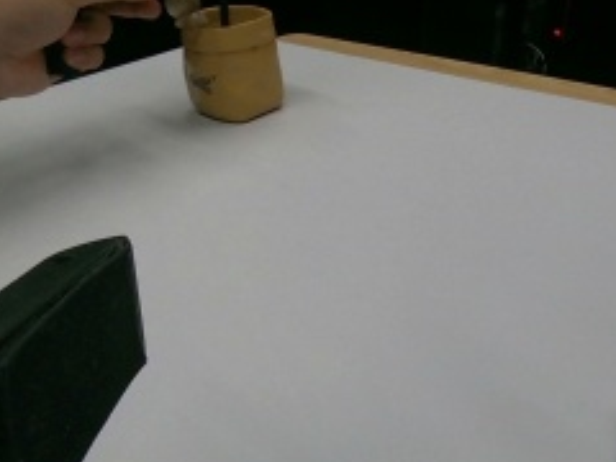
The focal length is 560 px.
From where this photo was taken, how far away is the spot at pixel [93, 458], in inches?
Approximately 7.9 in.

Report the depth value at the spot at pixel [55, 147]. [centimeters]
Approximately 45.4 cm.

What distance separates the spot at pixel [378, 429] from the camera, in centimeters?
Approximately 19.6 cm.

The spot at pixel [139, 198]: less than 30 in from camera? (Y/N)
Y.

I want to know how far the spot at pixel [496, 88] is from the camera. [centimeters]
Approximately 48.2 cm.

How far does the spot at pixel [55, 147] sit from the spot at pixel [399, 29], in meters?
Approximately 1.268 m.

